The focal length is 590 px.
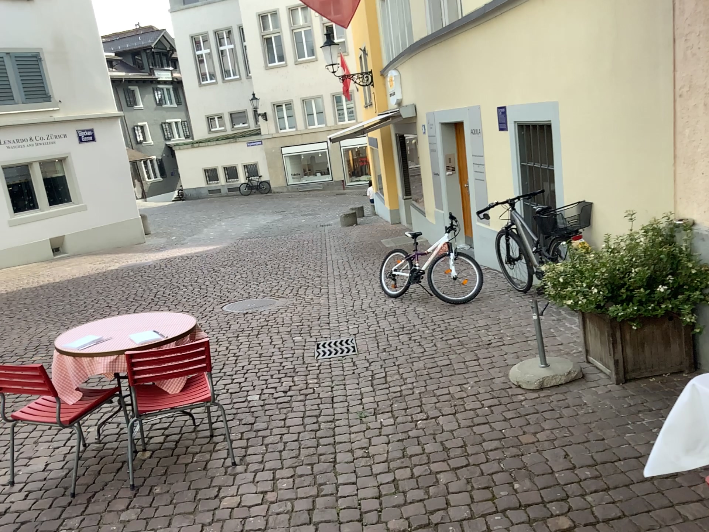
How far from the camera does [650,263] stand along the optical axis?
363 centimetres

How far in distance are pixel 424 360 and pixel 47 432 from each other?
274cm

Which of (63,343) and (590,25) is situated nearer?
(63,343)

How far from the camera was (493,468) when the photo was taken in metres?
2.89

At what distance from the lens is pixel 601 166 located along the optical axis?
4668mm

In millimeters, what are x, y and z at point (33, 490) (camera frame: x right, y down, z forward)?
(-1700, 1209, 3184)

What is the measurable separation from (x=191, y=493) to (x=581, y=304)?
261 cm

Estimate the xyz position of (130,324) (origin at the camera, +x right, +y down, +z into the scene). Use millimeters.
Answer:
(-1364, 362, 3691)

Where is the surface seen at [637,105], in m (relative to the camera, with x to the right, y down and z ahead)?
(1.98, -1.11, 4.05)

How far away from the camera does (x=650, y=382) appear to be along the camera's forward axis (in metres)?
3.58

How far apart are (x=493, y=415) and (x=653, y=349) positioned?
110 cm

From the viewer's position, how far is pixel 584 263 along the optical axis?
3.99m

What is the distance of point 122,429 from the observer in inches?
158

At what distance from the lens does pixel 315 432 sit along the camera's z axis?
3.64 metres

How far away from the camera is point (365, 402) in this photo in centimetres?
402

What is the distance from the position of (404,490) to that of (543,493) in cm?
64

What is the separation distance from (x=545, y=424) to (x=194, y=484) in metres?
1.93

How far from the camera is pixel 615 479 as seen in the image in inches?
104

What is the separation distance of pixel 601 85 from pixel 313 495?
3637 mm
